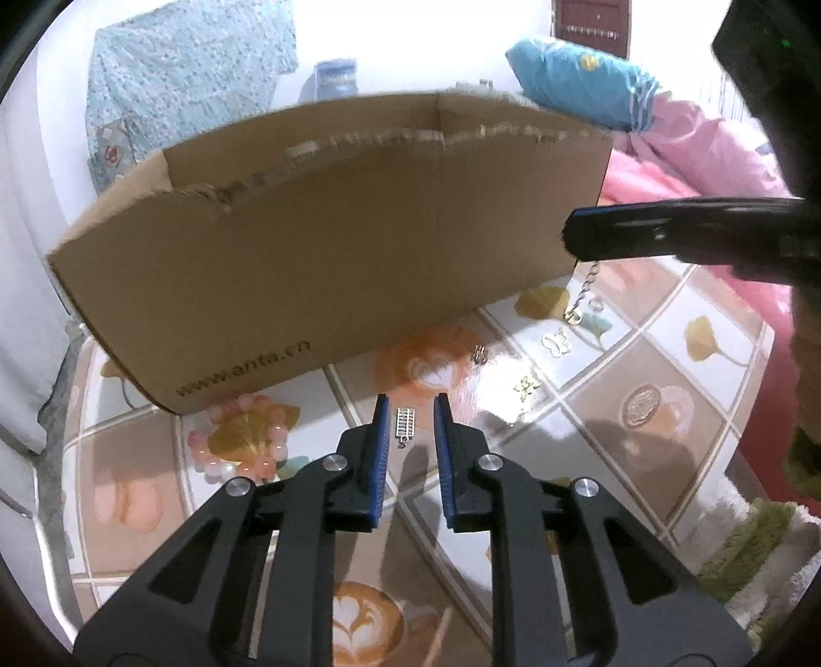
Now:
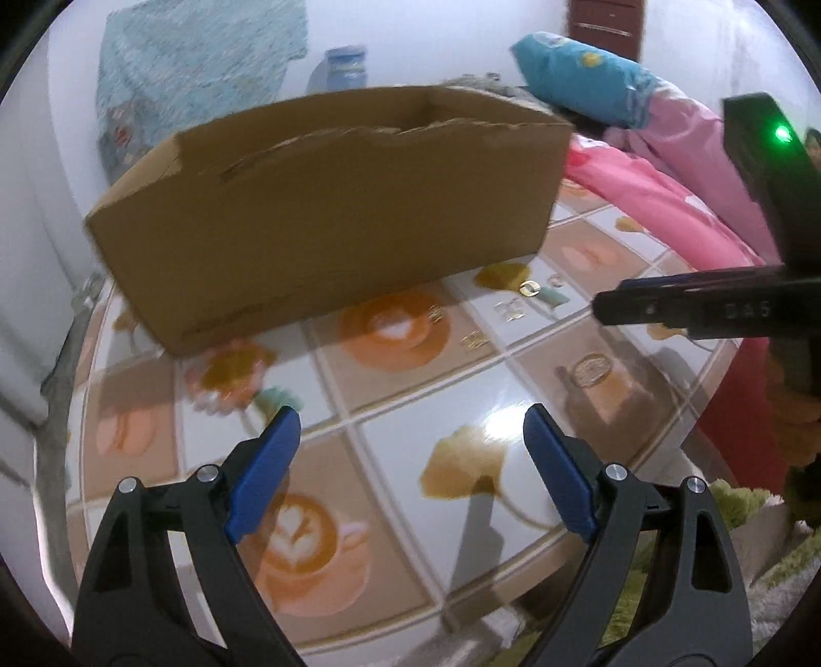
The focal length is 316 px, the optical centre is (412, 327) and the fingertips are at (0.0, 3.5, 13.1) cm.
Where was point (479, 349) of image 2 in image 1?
[533, 394]
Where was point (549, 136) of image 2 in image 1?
[593, 146]
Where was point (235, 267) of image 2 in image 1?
[241, 312]
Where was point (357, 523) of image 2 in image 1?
[424, 607]
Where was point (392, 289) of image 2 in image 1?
[426, 326]
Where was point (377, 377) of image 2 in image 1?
[425, 438]
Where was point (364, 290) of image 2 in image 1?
[396, 330]
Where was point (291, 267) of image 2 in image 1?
[311, 309]
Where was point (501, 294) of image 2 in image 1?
[546, 325]
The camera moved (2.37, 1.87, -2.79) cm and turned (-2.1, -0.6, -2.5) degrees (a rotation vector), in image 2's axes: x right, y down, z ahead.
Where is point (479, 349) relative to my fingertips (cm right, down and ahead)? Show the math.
In image 1: (533, 394)
Lens distortion: too large to triangulate
Estimated depth ≈ 18.2 cm
Right of the camera = (x - centre x) · depth / focal length = (479 - 412) · 18.2 / 316 = 3.9 cm
Down from the camera = (y - centre y) · depth / focal length = (349 - 327) · 18.2 / 316 = 1.3 cm
Offset = (right, down, depth) - fingertips = (3.9, 1.3, 18.2) - (0.0, 3.5, 13.1) = (3.9, -2.2, 5.1) cm
Would the fingertips close on that exact spot? no
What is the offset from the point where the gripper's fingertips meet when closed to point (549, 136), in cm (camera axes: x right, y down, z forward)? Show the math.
In image 1: (593, 146)
Lens distortion: too large to triangulate
Estimated depth ≈ 16.5 cm
Right of the camera ≈ 9.0 cm
Down from the camera ≈ -12.5 cm
Offset = (right, down, depth) - fingertips = (9.0, -12.5, 16.5) - (0.0, 3.5, 13.1) = (9.0, -16.0, 3.4) cm
Would the fingertips close on that exact spot? no
